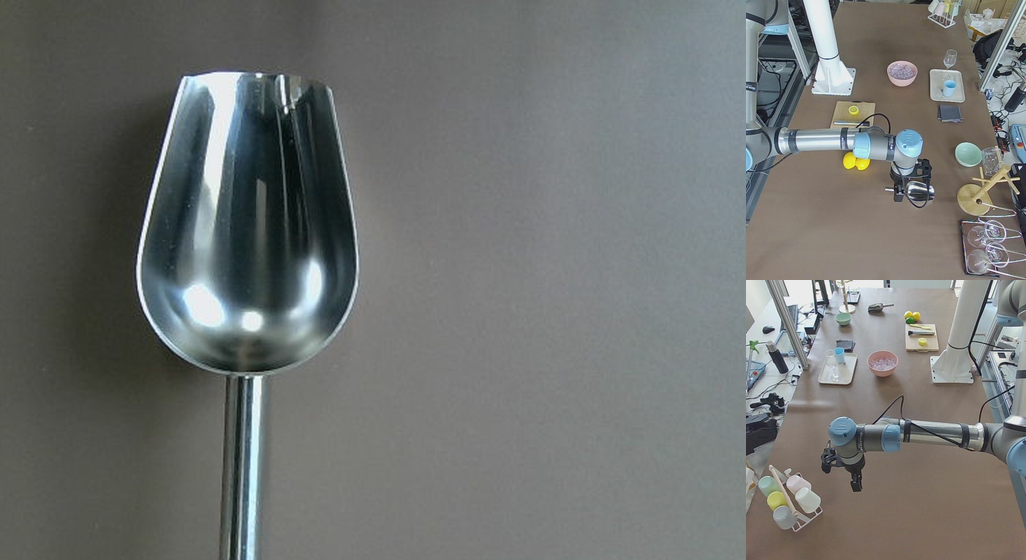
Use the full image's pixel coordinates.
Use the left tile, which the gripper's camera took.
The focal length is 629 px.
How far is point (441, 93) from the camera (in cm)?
31.3
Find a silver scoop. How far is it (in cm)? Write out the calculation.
Position in the image: (247, 281)
Opposite edges: (144, 308), (325, 347)
Apparent size = √((325 - 144)² + (347 - 308)²) = 185 px
True size ≈ 8.0 cm
Distance = focal length × true size / apparent size = 629 × 8.0 / 185 = 27.2 cm
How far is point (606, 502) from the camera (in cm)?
33.6
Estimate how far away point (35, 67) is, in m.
0.30
